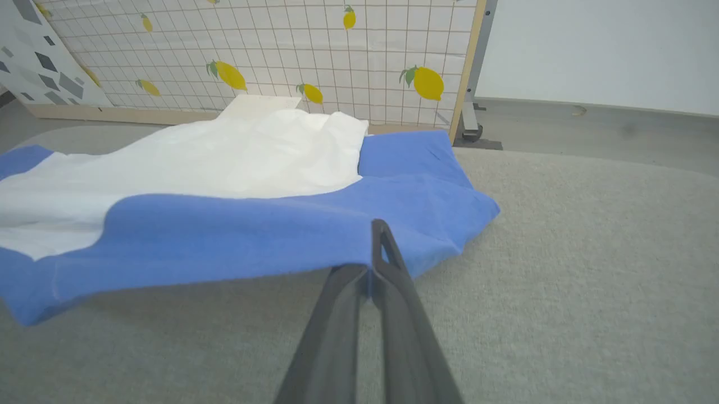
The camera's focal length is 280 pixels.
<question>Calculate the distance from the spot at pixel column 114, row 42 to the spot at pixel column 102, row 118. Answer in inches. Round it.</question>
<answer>It's about 17 in.</answer>
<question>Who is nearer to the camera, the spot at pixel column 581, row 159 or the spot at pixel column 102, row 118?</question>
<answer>That would be the spot at pixel column 581, row 159.</answer>
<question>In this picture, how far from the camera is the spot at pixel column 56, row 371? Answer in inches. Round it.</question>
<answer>Its depth is about 7 in.</answer>
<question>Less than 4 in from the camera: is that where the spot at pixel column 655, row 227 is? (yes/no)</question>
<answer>no</answer>
